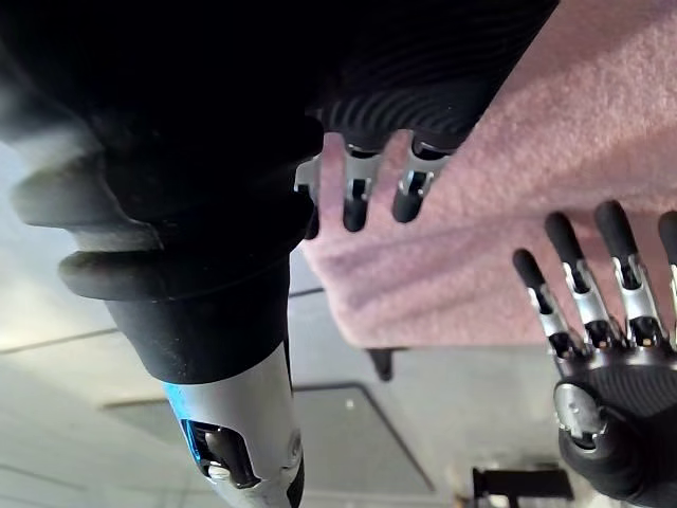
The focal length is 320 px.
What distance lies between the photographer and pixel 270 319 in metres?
0.065

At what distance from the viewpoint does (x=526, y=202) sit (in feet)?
0.679

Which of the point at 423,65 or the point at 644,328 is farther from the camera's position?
the point at 644,328

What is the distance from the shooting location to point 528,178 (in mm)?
196

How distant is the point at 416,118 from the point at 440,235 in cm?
16.4

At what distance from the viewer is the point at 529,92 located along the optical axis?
174 mm

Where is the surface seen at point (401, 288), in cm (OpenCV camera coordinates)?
(5.8, 1.8, 26.3)

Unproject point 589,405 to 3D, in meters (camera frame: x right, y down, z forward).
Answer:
(0.153, 0.082, 0.188)

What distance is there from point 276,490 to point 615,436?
8.24 inches

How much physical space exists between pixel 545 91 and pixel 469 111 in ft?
0.438

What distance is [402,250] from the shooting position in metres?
0.249

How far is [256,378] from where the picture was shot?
2.67 inches

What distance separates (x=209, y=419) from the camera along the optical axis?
0.220ft

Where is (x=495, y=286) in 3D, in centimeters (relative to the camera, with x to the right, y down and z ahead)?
(12.7, 1.5, 24.7)

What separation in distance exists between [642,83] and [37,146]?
25.1 centimetres

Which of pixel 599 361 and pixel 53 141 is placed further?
pixel 599 361

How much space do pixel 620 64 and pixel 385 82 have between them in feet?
0.588

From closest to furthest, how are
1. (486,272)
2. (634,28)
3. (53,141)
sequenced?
(53,141)
(634,28)
(486,272)

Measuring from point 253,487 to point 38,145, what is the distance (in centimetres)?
8.1

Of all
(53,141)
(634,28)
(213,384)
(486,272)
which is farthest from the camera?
(486,272)

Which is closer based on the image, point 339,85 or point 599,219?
point 339,85

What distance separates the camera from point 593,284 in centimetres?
20.5

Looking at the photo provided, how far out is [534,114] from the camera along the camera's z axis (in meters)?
0.180
